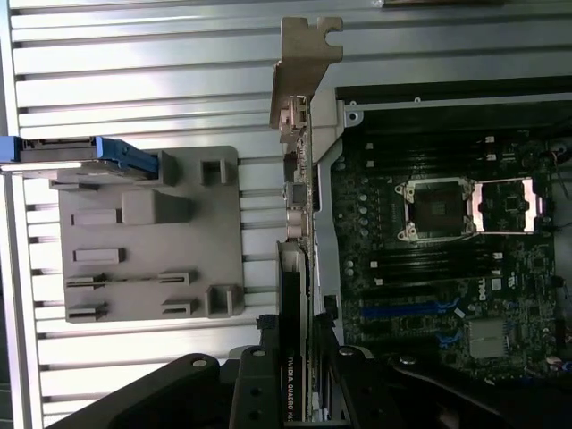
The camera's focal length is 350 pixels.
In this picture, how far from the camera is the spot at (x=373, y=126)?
37.4 centimeters

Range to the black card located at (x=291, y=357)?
14.0 centimeters

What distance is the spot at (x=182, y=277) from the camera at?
40.5 centimeters

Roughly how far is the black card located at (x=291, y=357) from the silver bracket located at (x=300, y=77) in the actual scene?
11.0 centimeters

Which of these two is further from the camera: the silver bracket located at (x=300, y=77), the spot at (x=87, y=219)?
The spot at (x=87, y=219)

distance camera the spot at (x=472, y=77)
43.6 centimeters

